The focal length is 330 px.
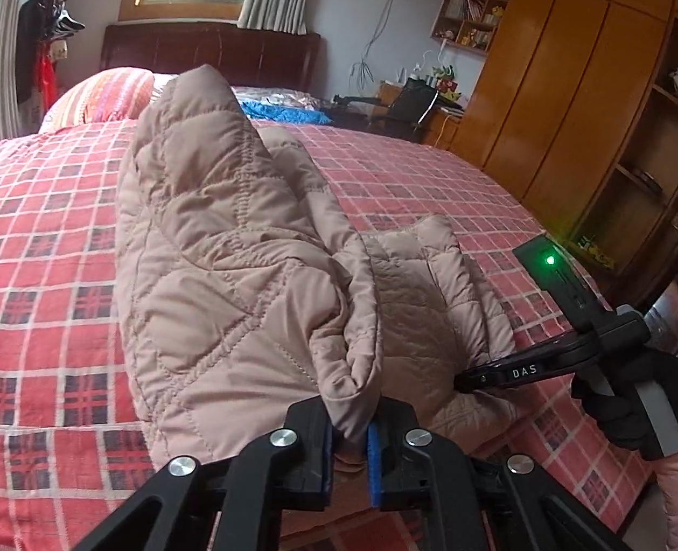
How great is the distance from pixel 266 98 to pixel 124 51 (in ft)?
4.268

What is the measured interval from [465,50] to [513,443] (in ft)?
10.581

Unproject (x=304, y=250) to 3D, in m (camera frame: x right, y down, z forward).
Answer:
(-0.015, -0.011, 0.142)

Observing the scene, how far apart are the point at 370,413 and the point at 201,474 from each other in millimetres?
51

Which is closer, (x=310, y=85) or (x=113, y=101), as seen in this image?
(x=113, y=101)

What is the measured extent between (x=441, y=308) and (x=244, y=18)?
2.685 metres

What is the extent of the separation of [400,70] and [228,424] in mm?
3273

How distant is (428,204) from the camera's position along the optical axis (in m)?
0.584

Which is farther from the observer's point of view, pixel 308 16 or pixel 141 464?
pixel 308 16

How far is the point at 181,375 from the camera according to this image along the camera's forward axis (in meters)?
0.121

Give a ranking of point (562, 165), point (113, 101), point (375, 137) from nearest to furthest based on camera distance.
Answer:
point (375, 137), point (113, 101), point (562, 165)

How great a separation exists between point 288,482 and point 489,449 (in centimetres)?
26.7

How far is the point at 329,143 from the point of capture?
69.2 cm

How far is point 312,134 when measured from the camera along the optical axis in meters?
0.715

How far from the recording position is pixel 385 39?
2411mm

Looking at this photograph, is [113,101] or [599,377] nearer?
[599,377]

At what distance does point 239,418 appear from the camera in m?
0.110

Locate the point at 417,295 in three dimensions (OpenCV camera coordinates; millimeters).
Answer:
(72, 18, 300)

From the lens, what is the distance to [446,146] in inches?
82.42

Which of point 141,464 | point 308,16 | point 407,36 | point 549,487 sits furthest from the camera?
point 407,36

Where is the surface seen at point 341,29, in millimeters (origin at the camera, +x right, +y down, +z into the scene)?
(0, -2104, 2267)

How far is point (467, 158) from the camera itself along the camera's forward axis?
1946 mm

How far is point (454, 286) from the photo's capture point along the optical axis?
1.043 feet
